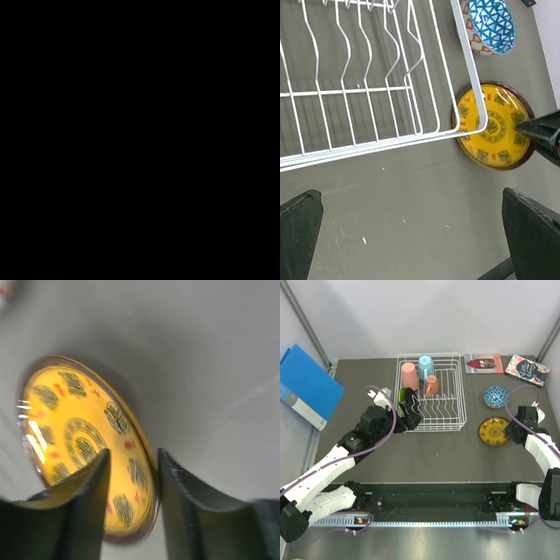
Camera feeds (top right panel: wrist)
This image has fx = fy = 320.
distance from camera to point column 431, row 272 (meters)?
0.413
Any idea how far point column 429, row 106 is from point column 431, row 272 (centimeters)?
23.3
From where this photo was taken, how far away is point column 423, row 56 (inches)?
18.1
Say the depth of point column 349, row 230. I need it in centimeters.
35.0
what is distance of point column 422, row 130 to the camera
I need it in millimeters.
441
